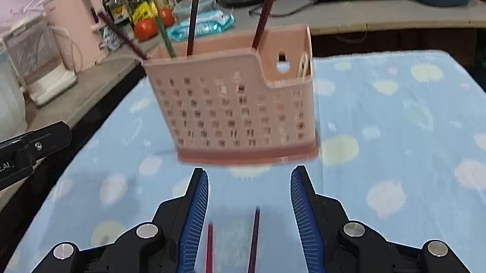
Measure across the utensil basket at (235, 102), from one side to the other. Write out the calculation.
True span ≈ 15.9 cm
Edges: (224, 33), (238, 163)
Span in the image = √((238 − 224)² + (163 − 33)²) = 131 px
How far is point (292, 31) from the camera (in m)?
0.313
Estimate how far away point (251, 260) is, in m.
0.236
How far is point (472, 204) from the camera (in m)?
0.210
